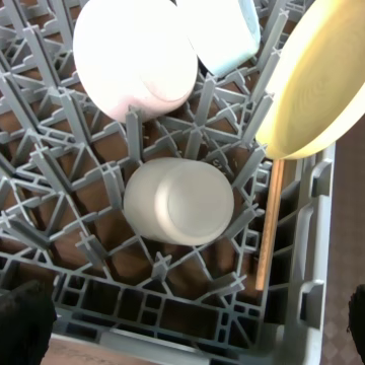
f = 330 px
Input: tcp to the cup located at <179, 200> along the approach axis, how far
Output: 11.8 centimetres.
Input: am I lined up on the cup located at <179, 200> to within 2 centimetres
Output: No.
